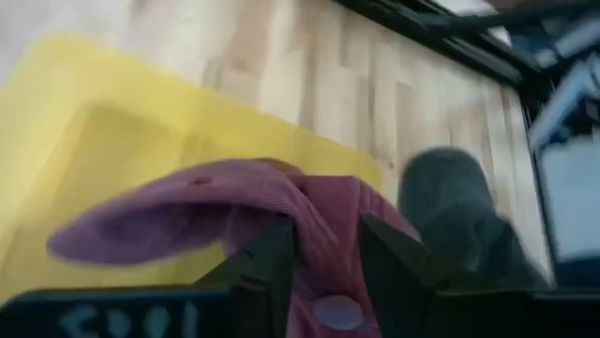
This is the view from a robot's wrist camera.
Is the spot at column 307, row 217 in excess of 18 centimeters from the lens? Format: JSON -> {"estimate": false}
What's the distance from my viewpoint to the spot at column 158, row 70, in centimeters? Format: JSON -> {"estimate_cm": 25.3}
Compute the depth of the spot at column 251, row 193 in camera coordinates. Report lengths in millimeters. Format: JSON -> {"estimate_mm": 111}
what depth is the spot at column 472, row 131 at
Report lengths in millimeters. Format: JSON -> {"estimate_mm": 429}
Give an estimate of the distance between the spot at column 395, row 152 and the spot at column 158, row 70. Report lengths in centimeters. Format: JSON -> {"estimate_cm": 25.3}
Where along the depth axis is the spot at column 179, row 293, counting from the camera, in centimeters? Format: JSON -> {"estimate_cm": 3.5}
